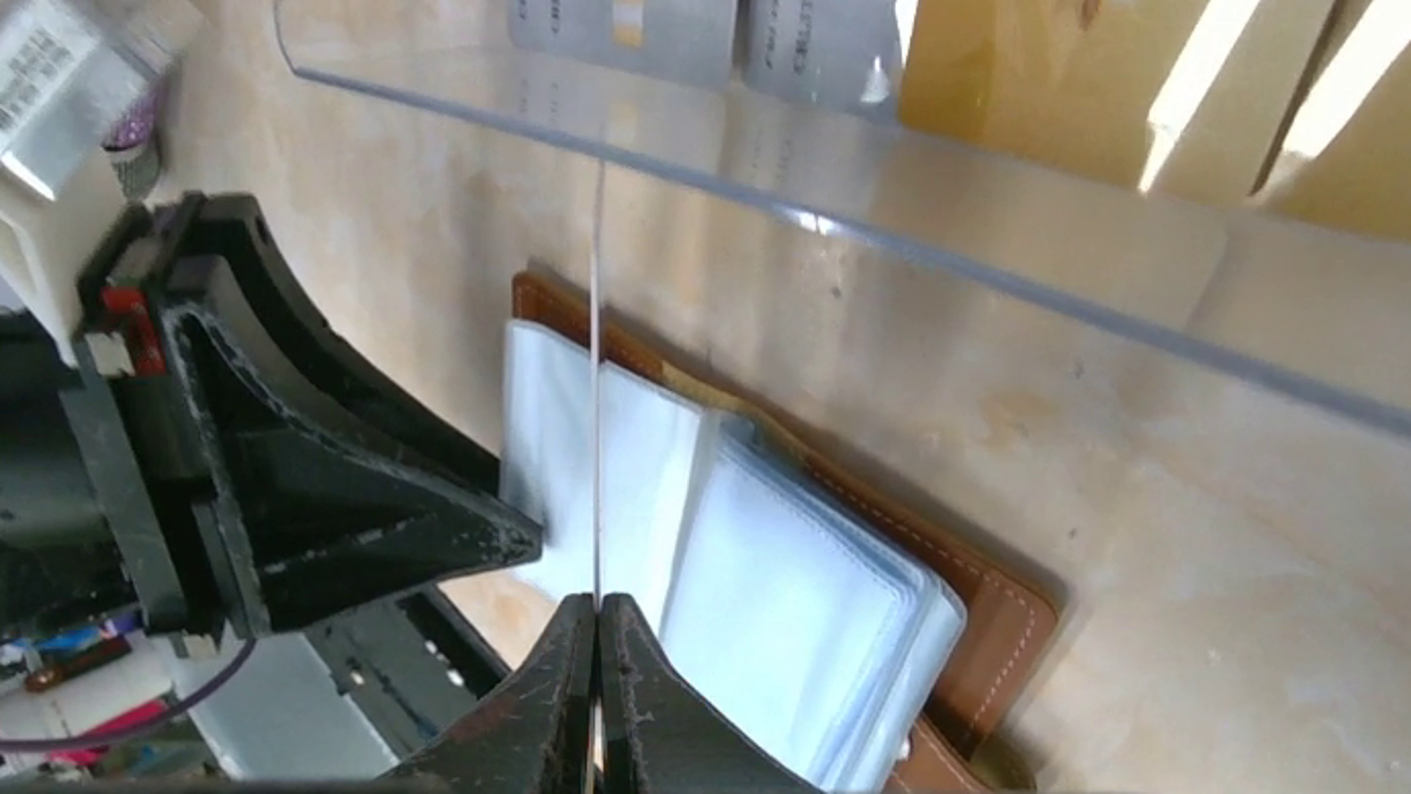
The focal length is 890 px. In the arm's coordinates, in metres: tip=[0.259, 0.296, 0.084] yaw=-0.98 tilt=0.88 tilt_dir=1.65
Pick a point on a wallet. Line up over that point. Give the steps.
Wallet: at (1011, 606)
Spot straight below the gripper: (816, 492)
Error right in the picture ~ 0.041 m
Error up in the picture ~ -0.012 m
Picture right, in the arm's axes = (cos(yaw), sin(yaw)) = (cos(-0.98), sin(-0.98)) = (0.557, -0.830)
Picture up, in the arm's axes = (-sin(yaw), cos(yaw)) = (0.830, 0.557)
Move = error right * picture right + error up * picture up = 0.041 * (0.557, -0.830) + (-0.012) * (0.830, 0.557) = (0.013, -0.041) m
New position = tip + move = (0.259, 0.296) + (0.013, -0.041) = (0.272, 0.255) m
Length of the move = sqrt(0.013**2 + (-0.041)**2) = 0.043 m
Lined up before the move (within 0.02 m)? 0.043 >= 0.02, so no
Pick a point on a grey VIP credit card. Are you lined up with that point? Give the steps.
Grey VIP credit card: at (825, 41)
Spot straight below the gripper: (816, 492)
Error right in the picture ~ -0.005 m
Error up in the picture ~ 0.085 m
Picture right, in the arm's axes = (cos(yaw), sin(yaw)) = (cos(-0.98), sin(-0.98)) = (0.557, -0.830)
Picture up, in the arm's axes = (-sin(yaw), cos(yaw)) = (0.830, 0.557)
Move = error right * picture right + error up * picture up = -0.005 * (0.557, -0.830) + 0.085 * (0.830, 0.557) = (0.068, 0.051) m
New position = tip + move = (0.259, 0.296) + (0.068, 0.051) = (0.327, 0.347) m
Length of the move = sqrt(0.068**2 + 0.051**2) = 0.085 m
Lined up (within 0.02 m)? 0.085 >= 0.02, so no
